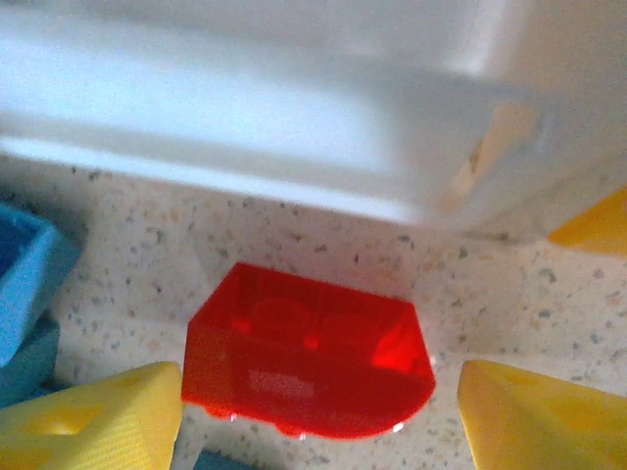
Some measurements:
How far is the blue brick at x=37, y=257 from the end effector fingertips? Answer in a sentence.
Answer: The gap is 7.2 cm.
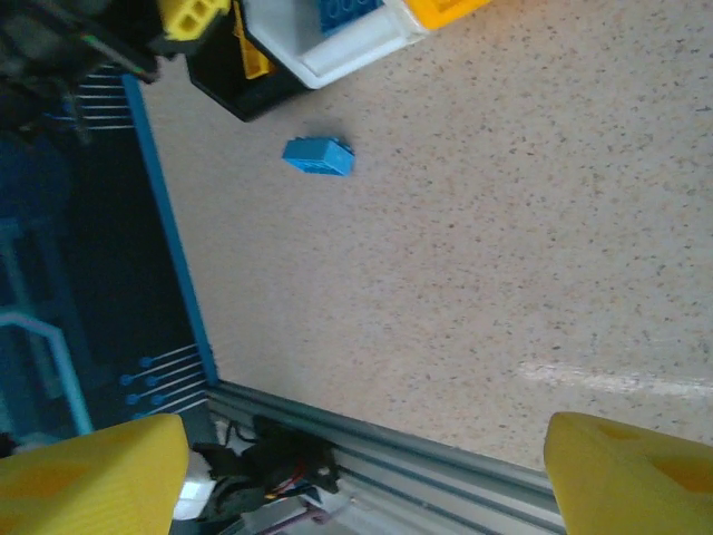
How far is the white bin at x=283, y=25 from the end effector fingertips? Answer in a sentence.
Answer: The gap is 33.0 cm.
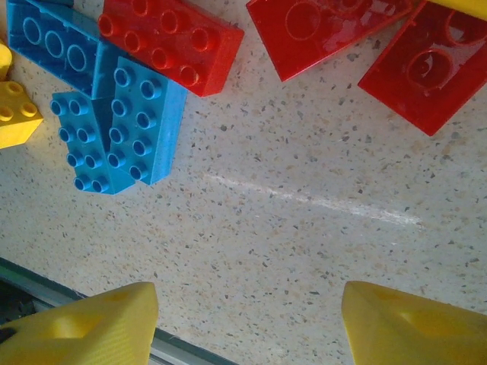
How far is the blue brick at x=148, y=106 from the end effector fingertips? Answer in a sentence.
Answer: The gap is 10.7 cm.
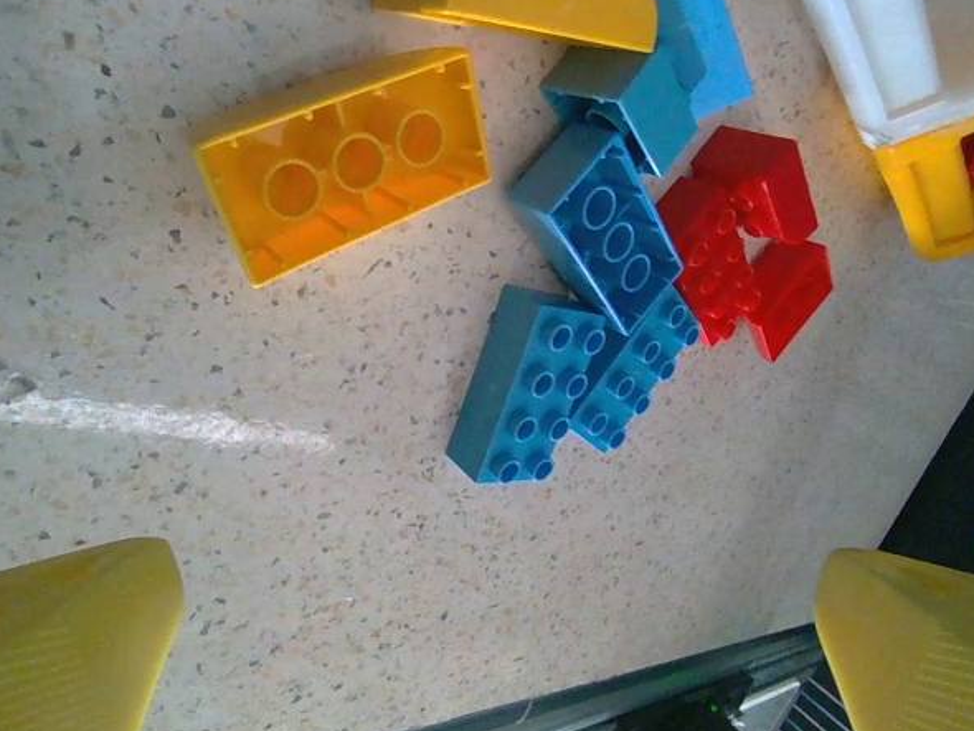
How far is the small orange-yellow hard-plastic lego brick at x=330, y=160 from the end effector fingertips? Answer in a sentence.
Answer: The gap is 9.1 cm.
